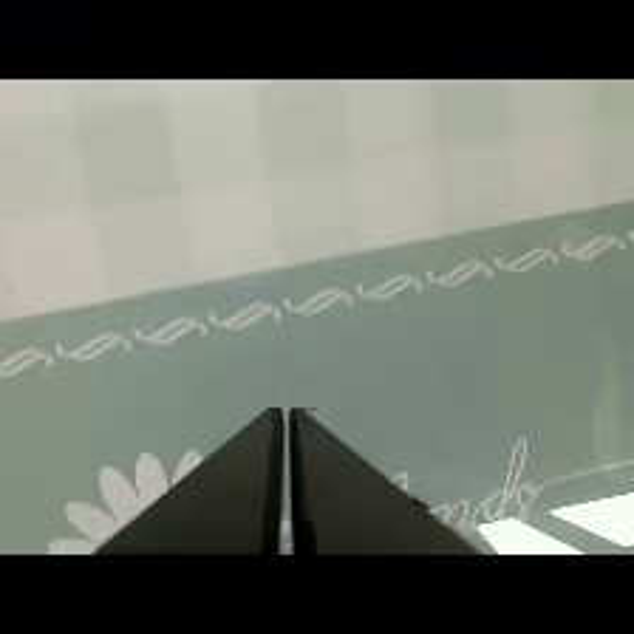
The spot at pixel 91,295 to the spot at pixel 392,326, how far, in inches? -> 5.6 in
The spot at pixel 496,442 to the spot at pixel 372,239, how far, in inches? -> 4.9 in
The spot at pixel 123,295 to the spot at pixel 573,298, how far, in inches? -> 8.7 in
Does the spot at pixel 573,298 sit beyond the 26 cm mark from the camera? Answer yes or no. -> yes
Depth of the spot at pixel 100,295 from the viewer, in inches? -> 12.1 in
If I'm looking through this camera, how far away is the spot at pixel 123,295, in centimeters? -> 30.9 cm
